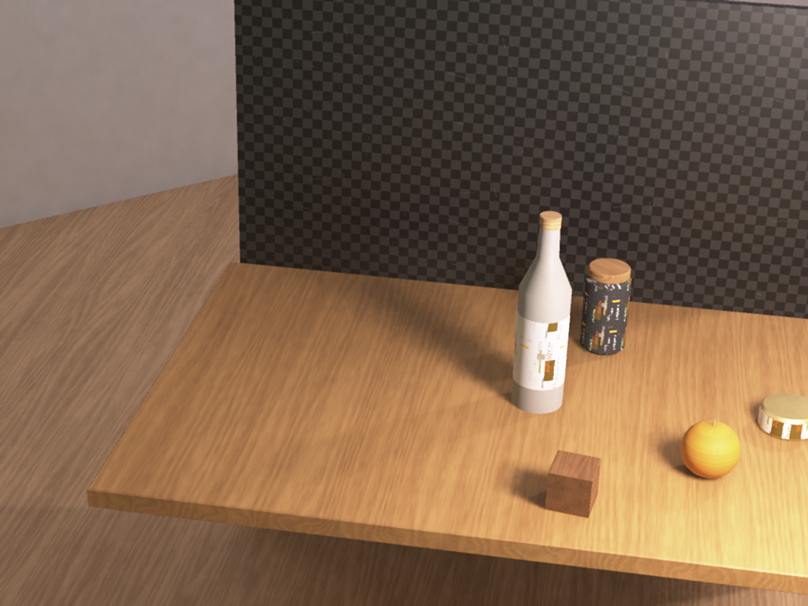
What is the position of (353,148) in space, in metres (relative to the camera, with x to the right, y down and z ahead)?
(-0.088, -0.267, 2.680)

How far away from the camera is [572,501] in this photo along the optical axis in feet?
6.672

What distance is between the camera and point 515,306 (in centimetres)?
257.9

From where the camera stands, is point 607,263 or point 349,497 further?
point 607,263

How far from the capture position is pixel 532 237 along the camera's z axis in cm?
269.8

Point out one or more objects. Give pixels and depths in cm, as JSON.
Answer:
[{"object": "jar", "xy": [605, 306], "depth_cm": 239.1}, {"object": "bottle", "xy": [542, 325], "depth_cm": 220.6}]

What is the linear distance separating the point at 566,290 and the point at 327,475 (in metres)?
0.429

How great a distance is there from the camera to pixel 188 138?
4502 millimetres

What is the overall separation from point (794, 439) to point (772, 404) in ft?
0.200

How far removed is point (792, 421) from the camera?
7.244 ft

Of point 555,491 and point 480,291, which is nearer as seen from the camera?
point 555,491

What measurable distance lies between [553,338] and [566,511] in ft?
0.932

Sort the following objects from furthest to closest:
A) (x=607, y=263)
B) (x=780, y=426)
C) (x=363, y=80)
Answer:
(x=363, y=80) → (x=607, y=263) → (x=780, y=426)

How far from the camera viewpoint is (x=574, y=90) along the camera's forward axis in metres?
2.567

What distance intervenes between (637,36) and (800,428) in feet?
2.313

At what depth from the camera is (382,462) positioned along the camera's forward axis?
2.143 meters

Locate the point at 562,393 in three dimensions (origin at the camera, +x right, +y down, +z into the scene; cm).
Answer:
(23.3, 13.3, 228.4)

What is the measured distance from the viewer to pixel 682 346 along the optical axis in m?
2.472
